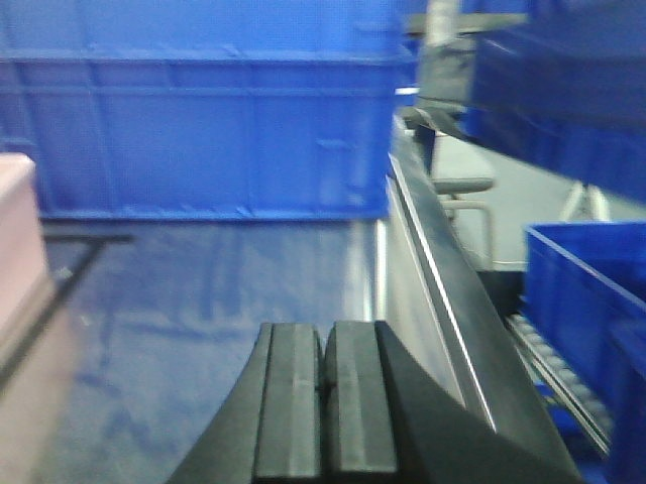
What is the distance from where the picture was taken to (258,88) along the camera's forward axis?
0.435 metres

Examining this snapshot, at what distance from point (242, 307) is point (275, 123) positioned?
0.175 meters

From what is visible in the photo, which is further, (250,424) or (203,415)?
(203,415)

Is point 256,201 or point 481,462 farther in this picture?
point 256,201

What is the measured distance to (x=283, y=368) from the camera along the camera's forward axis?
9.1 cm

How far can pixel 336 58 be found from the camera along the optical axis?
1.380ft

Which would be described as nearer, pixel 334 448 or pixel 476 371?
pixel 334 448

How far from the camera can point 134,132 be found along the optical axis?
45.5cm

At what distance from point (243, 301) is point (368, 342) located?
0.928 ft

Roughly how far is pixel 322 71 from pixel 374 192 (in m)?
0.124

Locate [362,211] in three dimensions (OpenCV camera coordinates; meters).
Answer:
(0.040, -0.016, 0.490)

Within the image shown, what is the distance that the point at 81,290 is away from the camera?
15.22 inches

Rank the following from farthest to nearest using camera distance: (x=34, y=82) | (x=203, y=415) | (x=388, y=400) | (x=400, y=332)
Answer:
(x=34, y=82)
(x=400, y=332)
(x=203, y=415)
(x=388, y=400)

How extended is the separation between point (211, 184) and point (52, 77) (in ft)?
0.523

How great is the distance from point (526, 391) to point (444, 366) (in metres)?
0.049

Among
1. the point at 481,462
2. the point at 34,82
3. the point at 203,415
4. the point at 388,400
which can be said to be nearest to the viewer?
the point at 481,462

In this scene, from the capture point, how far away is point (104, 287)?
0.390 metres

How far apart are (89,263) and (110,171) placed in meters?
0.100

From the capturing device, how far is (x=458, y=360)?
31.0cm

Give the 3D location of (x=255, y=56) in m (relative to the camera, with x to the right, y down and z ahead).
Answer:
(-0.056, -0.144, 0.422)

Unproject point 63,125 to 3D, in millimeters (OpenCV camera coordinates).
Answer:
(-232, -92, 450)

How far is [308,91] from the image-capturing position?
436 mm

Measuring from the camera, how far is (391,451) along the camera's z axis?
0.244 ft
